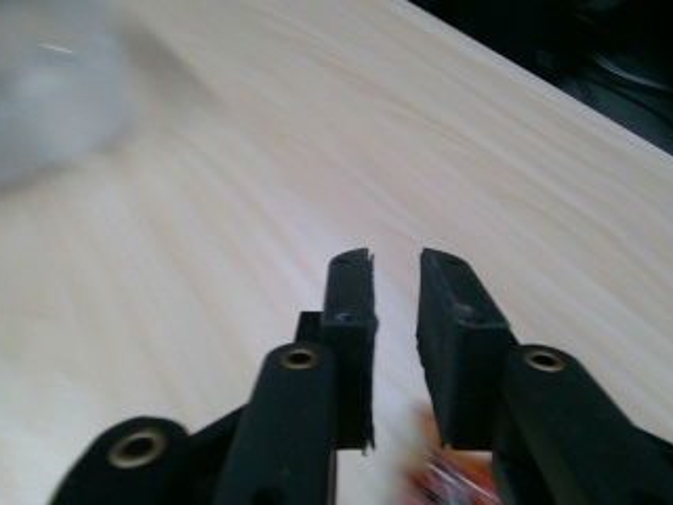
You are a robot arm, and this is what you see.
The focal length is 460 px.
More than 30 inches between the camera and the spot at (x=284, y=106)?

Nope.

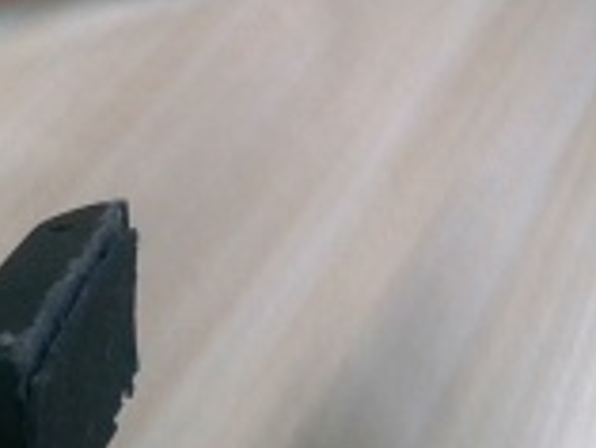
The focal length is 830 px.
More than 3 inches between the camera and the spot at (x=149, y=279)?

Yep.

